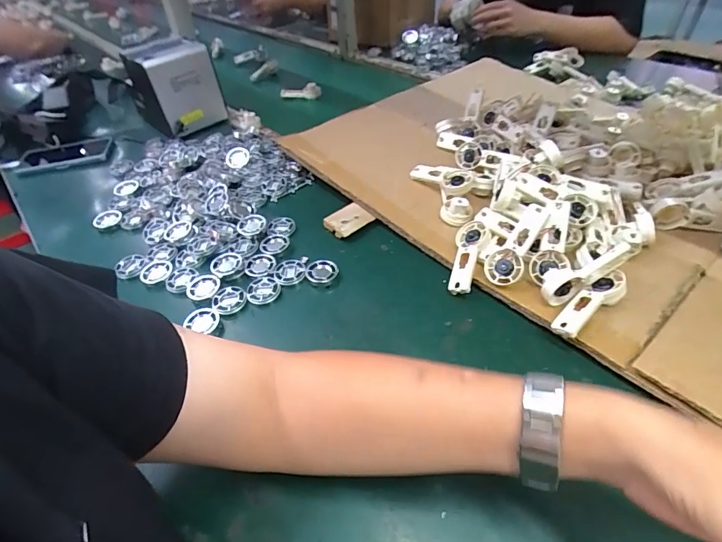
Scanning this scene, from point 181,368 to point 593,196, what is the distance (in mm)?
468

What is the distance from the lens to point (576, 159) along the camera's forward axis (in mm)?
546

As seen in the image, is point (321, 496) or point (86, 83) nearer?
point (321, 496)

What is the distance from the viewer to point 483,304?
0.450 metres

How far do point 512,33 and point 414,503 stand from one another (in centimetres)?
124.9

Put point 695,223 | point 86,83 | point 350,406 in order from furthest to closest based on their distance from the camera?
1. point 86,83
2. point 695,223
3. point 350,406

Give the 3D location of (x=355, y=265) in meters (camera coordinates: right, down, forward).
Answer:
(-0.007, -0.007, 0.520)

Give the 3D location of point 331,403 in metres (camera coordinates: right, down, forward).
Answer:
(-0.020, 0.091, 0.281)

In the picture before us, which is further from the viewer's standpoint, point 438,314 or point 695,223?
point 695,223

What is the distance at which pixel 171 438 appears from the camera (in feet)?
0.819

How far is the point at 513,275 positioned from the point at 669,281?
0.176 m

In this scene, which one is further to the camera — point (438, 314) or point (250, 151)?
point (250, 151)

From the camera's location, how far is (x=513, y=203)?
1.586 feet

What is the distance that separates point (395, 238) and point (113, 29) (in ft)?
5.812

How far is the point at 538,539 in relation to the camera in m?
0.293

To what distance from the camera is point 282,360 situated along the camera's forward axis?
1.024 ft

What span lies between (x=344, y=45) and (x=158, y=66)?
1.903 ft

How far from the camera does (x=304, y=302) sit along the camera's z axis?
48.9 centimetres

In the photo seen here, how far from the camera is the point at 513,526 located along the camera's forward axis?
301 mm

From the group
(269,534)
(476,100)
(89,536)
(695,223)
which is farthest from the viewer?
(476,100)

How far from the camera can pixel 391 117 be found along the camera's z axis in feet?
2.293

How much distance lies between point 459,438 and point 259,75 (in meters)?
1.119

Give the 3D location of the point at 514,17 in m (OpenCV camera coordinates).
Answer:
(0.416, -0.687, 1.107)
